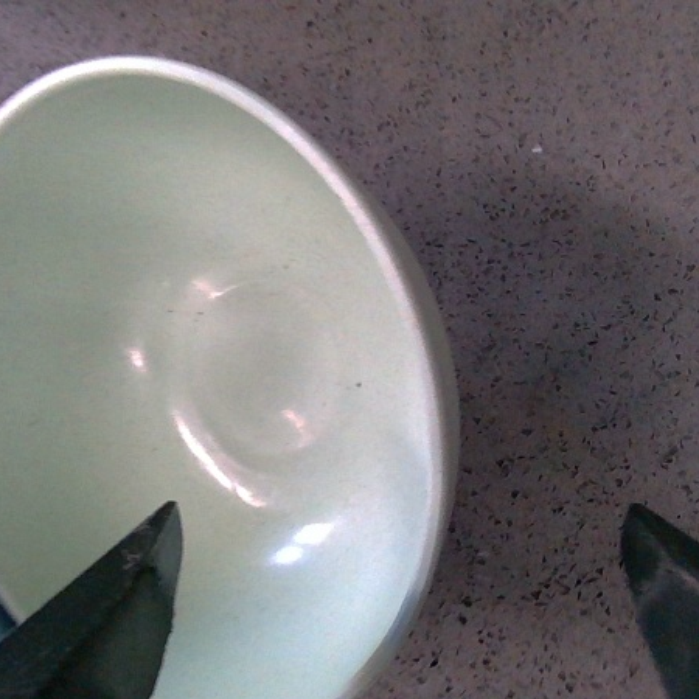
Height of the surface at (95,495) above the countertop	27 millimetres.
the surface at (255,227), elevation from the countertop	40 millimetres.
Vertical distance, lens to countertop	189 millimetres.
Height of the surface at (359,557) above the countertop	26 millimetres.
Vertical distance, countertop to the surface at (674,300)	0 millimetres.
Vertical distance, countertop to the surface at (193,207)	47 millimetres.
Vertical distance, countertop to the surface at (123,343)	24 millimetres.
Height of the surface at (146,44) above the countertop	0 millimetres.
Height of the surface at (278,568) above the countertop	19 millimetres.
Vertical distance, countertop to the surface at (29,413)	40 millimetres.
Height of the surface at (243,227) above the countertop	39 millimetres.
